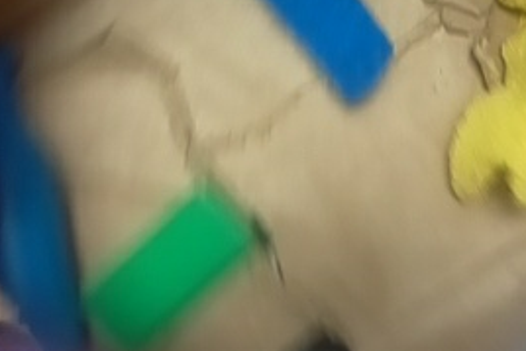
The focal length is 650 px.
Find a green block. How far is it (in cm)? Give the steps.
Pixel: (173, 269)
Opposite edges: (102, 336), (240, 208)
Span in the image = √((240 − 102)² + (336 − 208)²) = 188 px
True span ≈ 6.7 cm
Depth = focal length × true span ÷ span in the image = 650 × 6.7 ÷ 188 = 23.2 cm
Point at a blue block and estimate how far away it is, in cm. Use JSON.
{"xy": [313, 0], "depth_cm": 22.5}
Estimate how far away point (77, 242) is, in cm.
23.2
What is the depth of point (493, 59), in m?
0.24
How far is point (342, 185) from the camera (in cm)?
23.8
